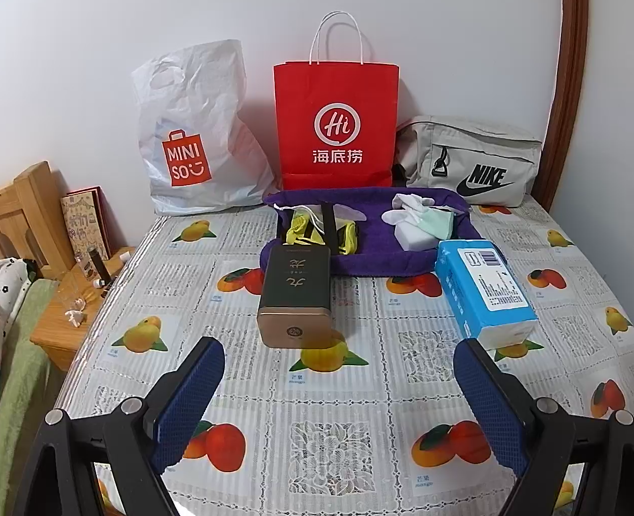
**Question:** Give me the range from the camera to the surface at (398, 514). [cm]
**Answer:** ~19.8 cm

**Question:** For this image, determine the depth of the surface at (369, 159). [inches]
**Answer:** ~22.8 in

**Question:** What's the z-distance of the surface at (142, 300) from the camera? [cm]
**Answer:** ~41.2 cm

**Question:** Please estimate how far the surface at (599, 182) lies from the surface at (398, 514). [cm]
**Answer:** ~80.7 cm

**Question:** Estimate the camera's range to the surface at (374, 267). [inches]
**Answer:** ~16.9 in

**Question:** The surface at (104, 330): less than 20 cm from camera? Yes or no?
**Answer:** no

